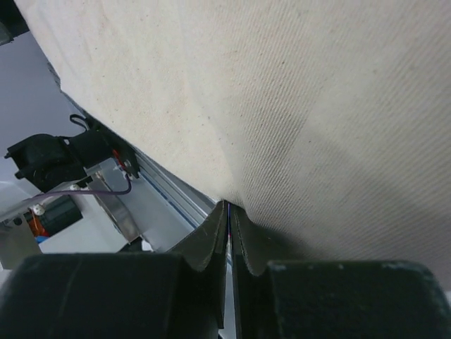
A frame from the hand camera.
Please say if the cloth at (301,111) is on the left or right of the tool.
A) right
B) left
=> A) right
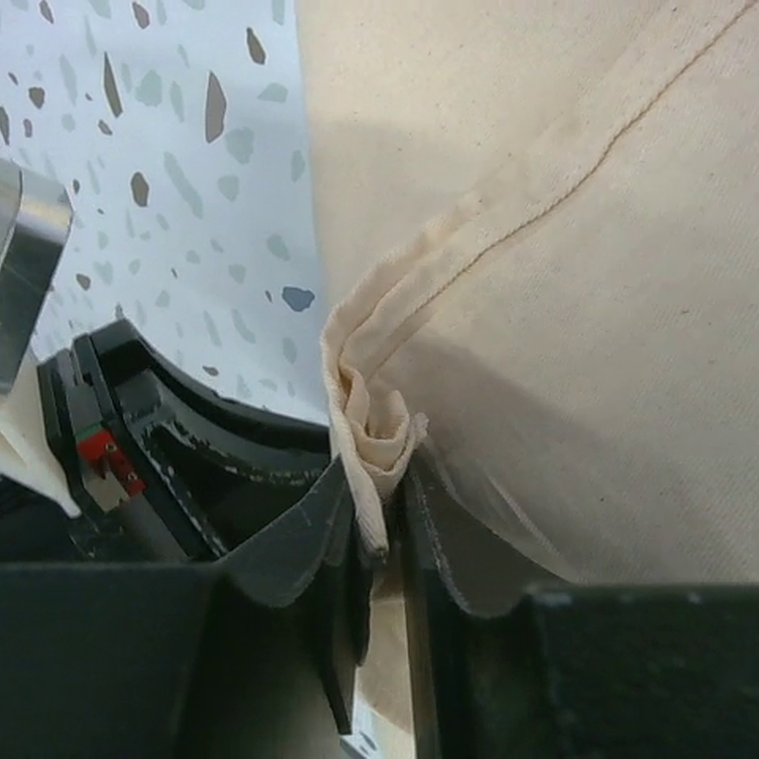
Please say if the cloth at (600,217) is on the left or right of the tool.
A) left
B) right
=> B) right
